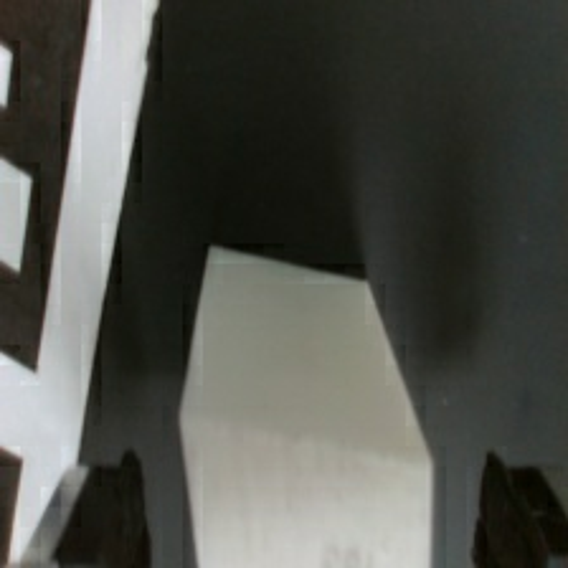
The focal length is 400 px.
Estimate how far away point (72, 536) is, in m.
0.066
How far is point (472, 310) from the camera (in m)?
0.095
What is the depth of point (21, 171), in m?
0.081
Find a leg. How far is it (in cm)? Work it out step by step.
Pixel: (292, 381)
Edge pixels: (181, 406), (412, 406)
Apparent size = 412 - 181 = 231 px
True size ≈ 3.5 cm
Depth = focal length * true size / apparent size = 400 * 3.5 / 231 = 6.1 cm
